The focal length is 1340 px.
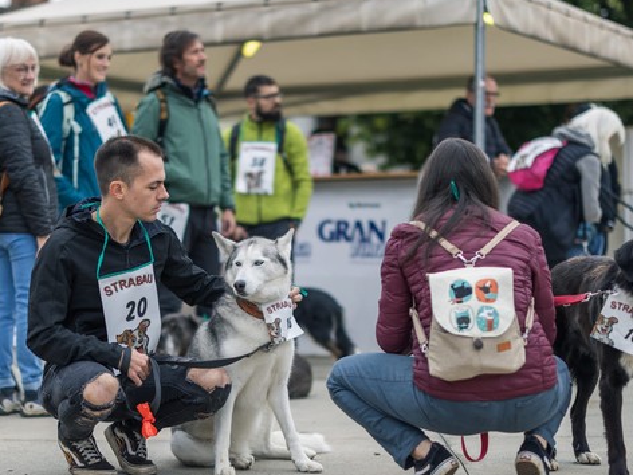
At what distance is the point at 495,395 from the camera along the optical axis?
448cm

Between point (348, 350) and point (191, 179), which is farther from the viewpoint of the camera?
point (348, 350)

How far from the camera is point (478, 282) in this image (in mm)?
4383

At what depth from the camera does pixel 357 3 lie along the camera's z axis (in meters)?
9.05

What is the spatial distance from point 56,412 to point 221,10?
16.0 feet

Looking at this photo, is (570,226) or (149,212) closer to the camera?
(149,212)

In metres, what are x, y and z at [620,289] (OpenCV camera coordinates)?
(1.13, 0.19, 4.96)

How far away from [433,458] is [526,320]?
1.92 feet

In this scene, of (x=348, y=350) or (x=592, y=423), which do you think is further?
(x=348, y=350)

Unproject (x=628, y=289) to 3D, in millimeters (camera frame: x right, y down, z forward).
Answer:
(1150, 190, 4922)

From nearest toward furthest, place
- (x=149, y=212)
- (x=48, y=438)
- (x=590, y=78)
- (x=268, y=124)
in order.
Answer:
(x=149, y=212) → (x=48, y=438) → (x=268, y=124) → (x=590, y=78)

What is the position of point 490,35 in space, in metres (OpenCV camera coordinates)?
(1.53, -1.77, 11.78)

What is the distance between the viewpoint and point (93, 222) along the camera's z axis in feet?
17.3

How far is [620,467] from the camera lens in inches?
190

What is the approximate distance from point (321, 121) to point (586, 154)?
7.77 metres

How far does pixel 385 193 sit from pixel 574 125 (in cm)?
182

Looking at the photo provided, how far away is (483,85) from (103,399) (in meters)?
4.77

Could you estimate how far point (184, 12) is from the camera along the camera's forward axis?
9612 millimetres

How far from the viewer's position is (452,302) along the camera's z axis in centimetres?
439

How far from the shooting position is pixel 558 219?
29.7ft

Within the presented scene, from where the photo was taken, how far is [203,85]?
813 cm

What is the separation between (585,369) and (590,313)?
1.75ft

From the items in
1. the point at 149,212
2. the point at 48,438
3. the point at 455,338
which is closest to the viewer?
the point at 455,338
